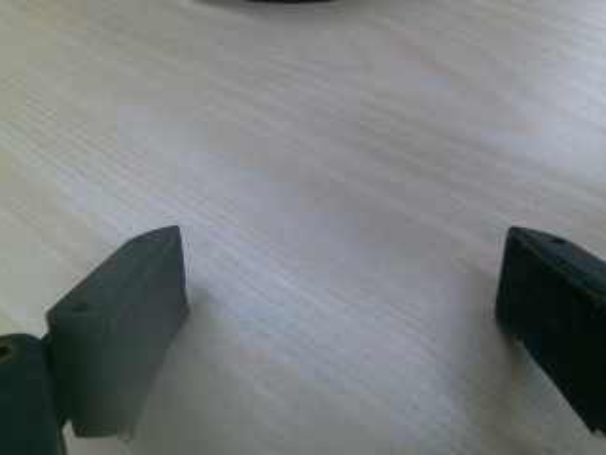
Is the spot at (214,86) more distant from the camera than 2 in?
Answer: Yes
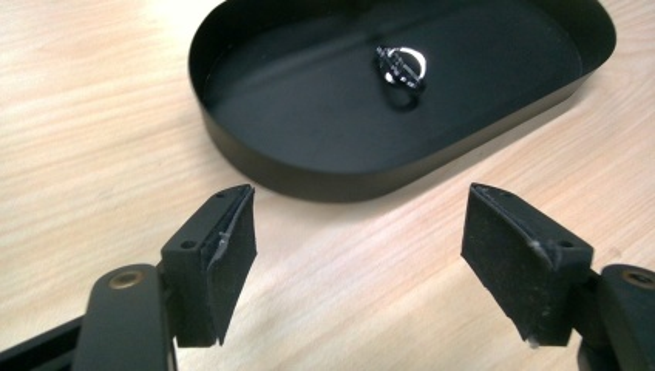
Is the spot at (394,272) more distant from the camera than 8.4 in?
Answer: No
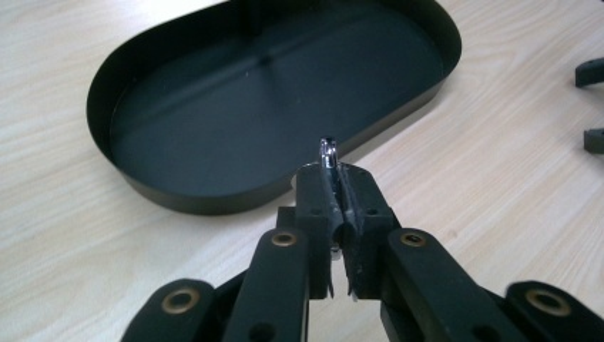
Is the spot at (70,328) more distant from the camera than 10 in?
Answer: No
